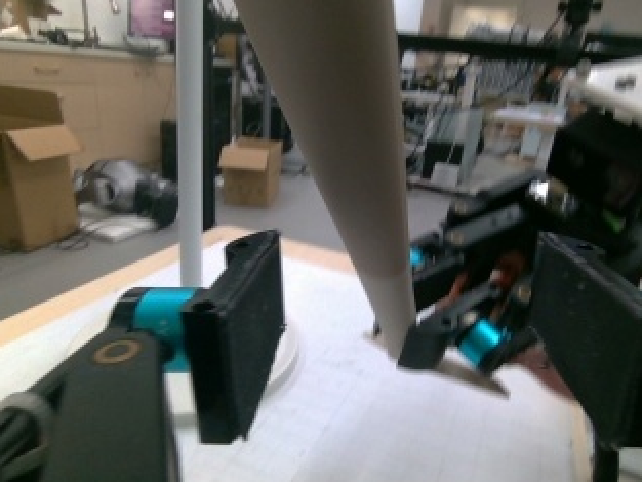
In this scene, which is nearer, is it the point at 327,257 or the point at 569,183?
the point at 569,183

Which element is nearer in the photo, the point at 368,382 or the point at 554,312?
the point at 554,312

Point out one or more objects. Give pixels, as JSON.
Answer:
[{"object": "handle", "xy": [341, 150]}]

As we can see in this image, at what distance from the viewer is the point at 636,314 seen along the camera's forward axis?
62 mm

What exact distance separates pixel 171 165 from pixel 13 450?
3.068m

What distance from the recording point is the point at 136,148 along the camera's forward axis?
295.4 centimetres

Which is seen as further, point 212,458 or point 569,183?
point 212,458

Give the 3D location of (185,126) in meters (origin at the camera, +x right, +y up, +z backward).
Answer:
(-0.103, 0.088, -0.352)

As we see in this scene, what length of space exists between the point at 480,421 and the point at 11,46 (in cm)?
268.6

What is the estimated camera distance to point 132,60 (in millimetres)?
2817

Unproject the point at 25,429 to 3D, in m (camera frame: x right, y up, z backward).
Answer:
(-0.041, -0.026, -0.065)

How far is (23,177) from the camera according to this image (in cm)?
187.6

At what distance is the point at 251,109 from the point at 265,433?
3518 millimetres

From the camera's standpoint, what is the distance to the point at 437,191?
335.2cm

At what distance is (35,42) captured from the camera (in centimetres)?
239.2

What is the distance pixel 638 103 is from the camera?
158 mm

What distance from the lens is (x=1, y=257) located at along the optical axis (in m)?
1.915

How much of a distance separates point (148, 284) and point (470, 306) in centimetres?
47.1
